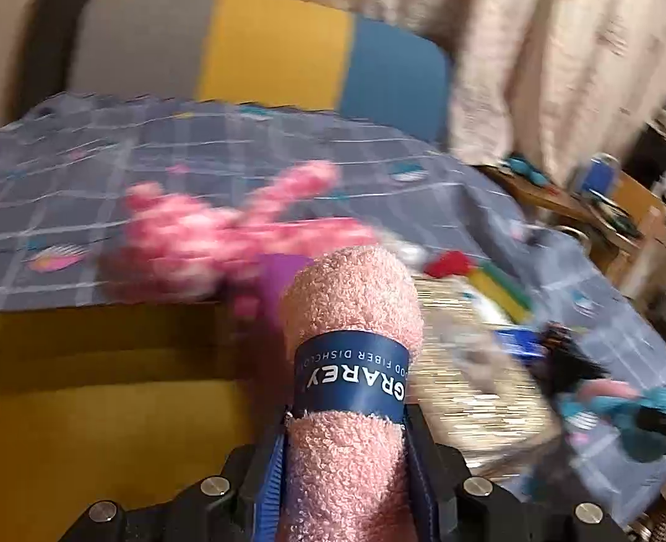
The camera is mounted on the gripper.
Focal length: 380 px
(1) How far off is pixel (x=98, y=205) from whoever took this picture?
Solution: 44.7 centimeters.
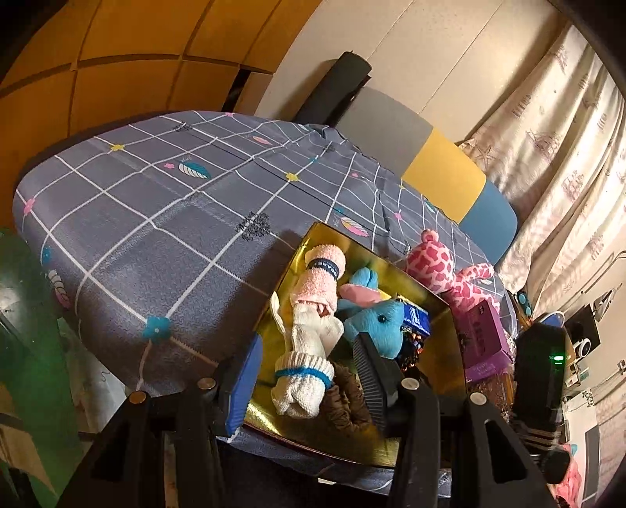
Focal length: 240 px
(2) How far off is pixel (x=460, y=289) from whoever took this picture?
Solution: 37.4 centimeters.
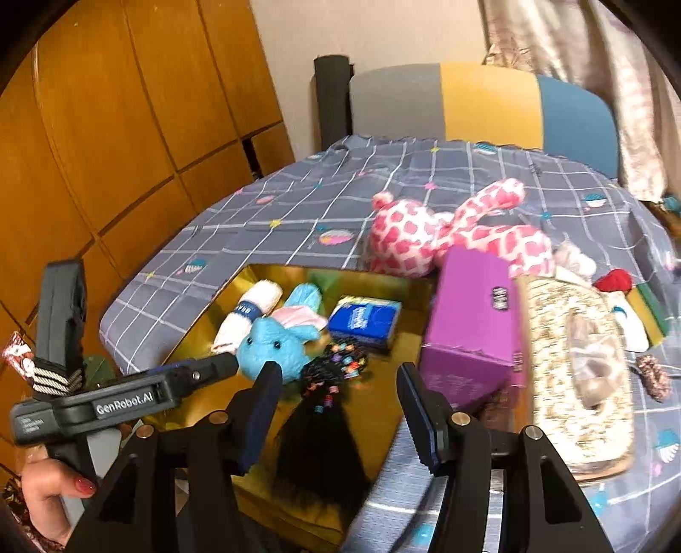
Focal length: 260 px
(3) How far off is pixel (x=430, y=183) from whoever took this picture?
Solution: 56.7 centimeters.
